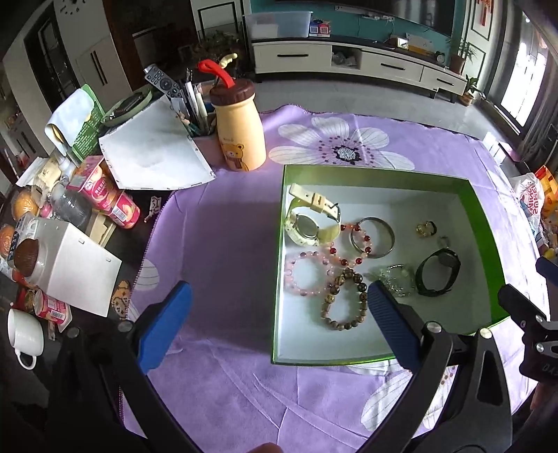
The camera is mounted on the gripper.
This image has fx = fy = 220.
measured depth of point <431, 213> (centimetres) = 27.1
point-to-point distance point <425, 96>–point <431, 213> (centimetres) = 200.5
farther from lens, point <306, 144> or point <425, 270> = point <306, 144>
